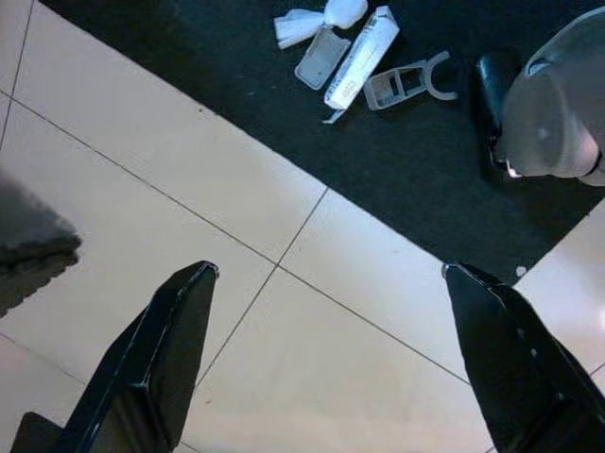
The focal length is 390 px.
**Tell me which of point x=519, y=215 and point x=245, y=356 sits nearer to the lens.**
point x=519, y=215

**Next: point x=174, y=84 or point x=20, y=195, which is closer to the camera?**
point x=174, y=84

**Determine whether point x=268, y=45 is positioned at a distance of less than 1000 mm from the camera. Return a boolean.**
true

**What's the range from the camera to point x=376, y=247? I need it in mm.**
668 mm

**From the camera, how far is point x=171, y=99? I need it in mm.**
636 mm

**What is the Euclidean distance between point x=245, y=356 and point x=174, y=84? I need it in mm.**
544 mm

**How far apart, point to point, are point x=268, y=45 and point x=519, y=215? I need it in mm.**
470 mm

